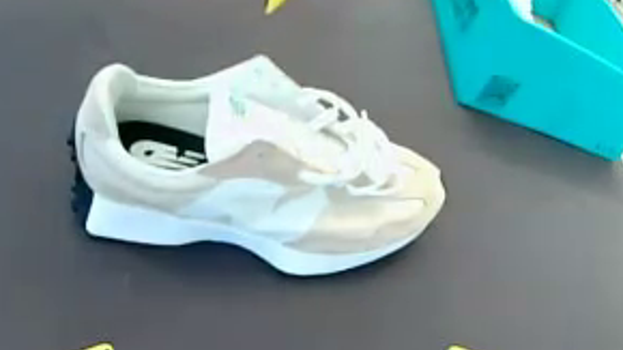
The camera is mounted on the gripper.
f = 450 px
Question: Looking at this photo, what's the depth of the shoe at (258, 162)? Reply in plain English.
Answer: About 26 cm.

Question: How broad is the shoe at (258, 162)? Reply in plain English.
Answer: 13 cm or so.

Question: The insole is how far from the camera? Reply in plain English.
Answer: Approximately 32 cm.

Question: distance the shoe at (258, 162) and the insole at (162, 147)
Reply in plain English.
Answer: Approximately 10 cm.

